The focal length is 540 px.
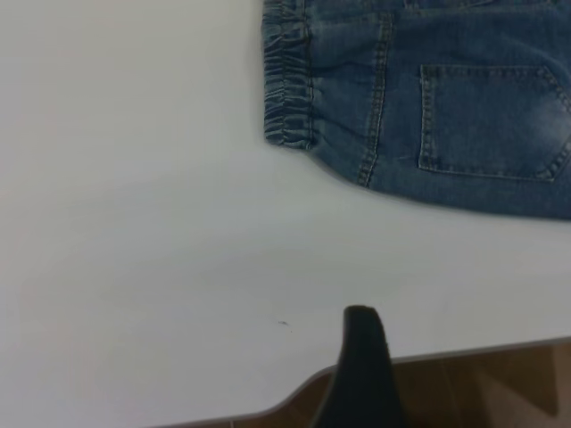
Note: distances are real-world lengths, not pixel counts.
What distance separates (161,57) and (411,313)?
30.2cm

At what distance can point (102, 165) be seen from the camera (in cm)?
44.1

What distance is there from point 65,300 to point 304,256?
0.578ft

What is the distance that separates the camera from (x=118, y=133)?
0.452m

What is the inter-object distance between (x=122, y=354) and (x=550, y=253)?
0.319m

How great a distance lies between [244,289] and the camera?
40.2 cm

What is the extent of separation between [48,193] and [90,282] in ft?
0.272

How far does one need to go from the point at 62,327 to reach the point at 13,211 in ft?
0.340

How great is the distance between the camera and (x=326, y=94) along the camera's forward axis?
44.8 cm

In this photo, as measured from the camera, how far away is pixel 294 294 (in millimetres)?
400

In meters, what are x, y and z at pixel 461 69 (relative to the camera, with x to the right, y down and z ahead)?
(0.139, -0.124, 0.449)

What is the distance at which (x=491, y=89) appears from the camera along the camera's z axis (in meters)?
0.443

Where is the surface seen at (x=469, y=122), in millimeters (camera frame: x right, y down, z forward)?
(141, -78, 436)

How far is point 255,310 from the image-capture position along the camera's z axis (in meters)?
0.395

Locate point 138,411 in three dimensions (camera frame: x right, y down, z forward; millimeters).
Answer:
(-102, 128, 368)

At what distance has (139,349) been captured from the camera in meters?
0.384

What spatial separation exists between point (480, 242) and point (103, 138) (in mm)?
310

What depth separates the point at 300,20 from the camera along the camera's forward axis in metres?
0.469
